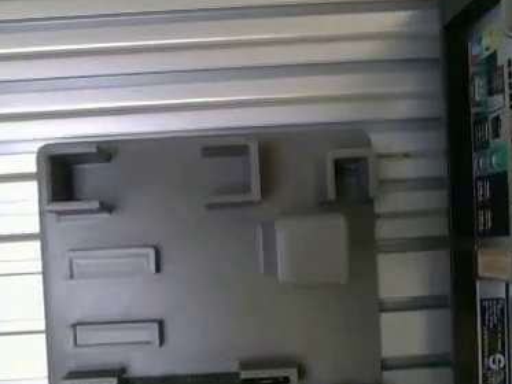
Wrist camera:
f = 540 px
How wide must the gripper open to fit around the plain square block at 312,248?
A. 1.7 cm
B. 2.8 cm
B
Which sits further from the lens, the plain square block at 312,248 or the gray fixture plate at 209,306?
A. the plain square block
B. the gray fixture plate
B
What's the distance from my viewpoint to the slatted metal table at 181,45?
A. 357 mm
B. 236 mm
A
